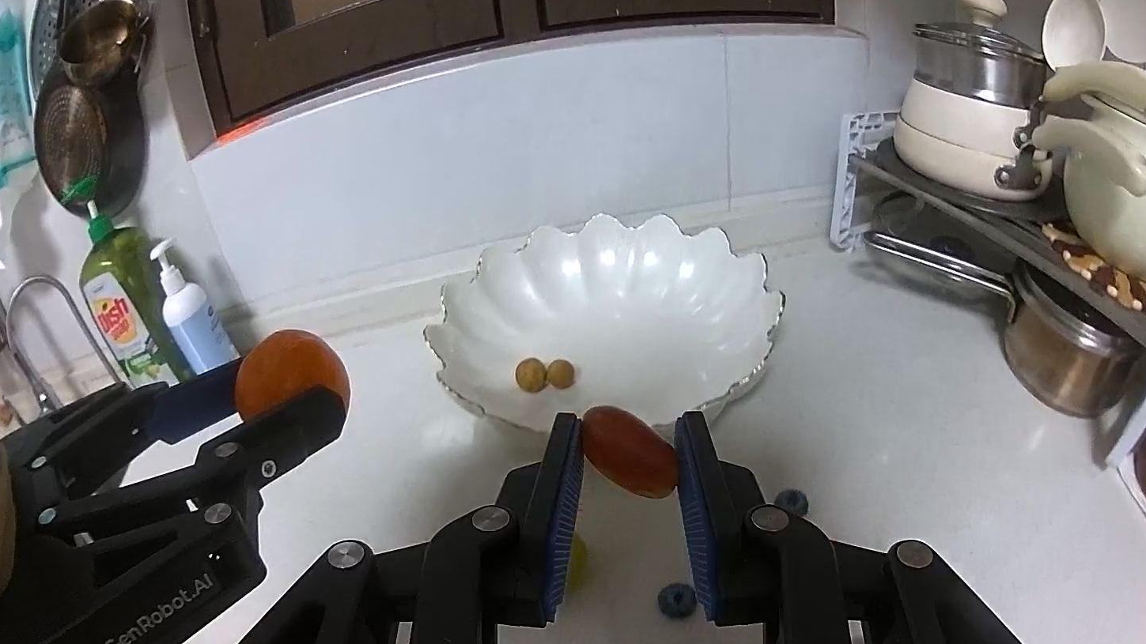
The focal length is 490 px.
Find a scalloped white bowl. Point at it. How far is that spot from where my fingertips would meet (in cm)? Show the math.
Where the fingertips would meet: pixel (633, 430), depth ~ 12.9 cm
Scalloped white bowl: pixel (686, 259), depth ~ 47.1 cm
Ahead = object depth - fingertip depth = 47.1 - 12.9 = 34.2 cm
Right of the fingertips ~ 5.4 cm
Down from the fingertips ~ -7.2 cm
Total distance = sqrt(ahead**2 + right**2 + down**2) = sqrt(34.2**2 + 5.4**2 + (-7.2)**2) = 35.4 cm
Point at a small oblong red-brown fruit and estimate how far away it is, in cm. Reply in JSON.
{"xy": [630, 453], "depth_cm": 11.4}
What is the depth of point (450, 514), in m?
0.302
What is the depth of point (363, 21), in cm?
40.0
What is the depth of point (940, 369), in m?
0.369
